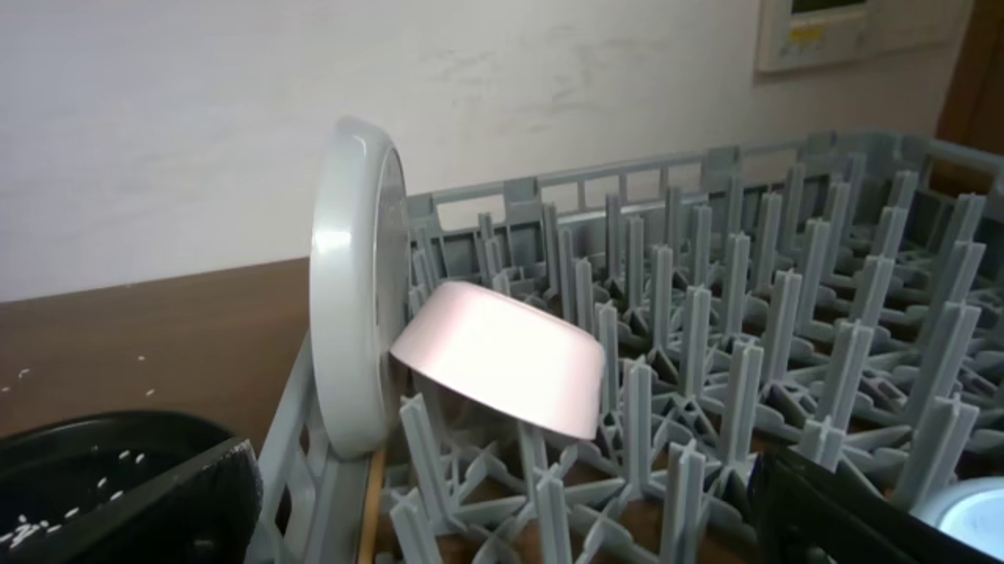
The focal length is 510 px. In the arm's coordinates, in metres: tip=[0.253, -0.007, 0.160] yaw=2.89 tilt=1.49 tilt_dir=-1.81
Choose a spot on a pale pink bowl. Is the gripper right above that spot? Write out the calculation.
Pale pink bowl: at (496, 350)
Where the gripper would land: below the image
Gap right in the image: about -0.010 m
Gap up in the image: about 0.124 m
Image right, in the arm's axes = (cos(yaw), sin(yaw)) = (cos(2.89), sin(2.89)) = (-0.969, 0.249)
Image up, in the arm's axes = (-sin(yaw), cos(yaw)) = (-0.249, -0.969)
Move = gap right * image right + gap up * image up = -0.010 * (-0.969, 0.249) + 0.124 * (-0.249, -0.969) = (-0.021, -0.123) m
Goal = tip + move = (0.253, -0.007) + (-0.021, -0.123) = (0.232, -0.130) m
Length of the move = sqrt((-0.021)^2 + (-0.123)^2) = 0.125 m
Lined up (within 0.02 m)? 0.125 >= 0.02, so no
